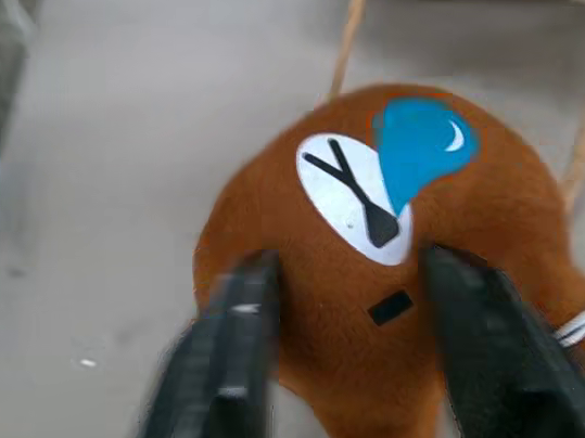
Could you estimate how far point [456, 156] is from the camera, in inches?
4.0 in.
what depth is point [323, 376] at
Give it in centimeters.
9.4 cm.
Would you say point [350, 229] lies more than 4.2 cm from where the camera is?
Yes.
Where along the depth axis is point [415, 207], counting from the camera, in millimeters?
97 mm.
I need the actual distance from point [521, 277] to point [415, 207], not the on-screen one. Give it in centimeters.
2.8 cm.
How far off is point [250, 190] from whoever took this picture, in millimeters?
106 mm.
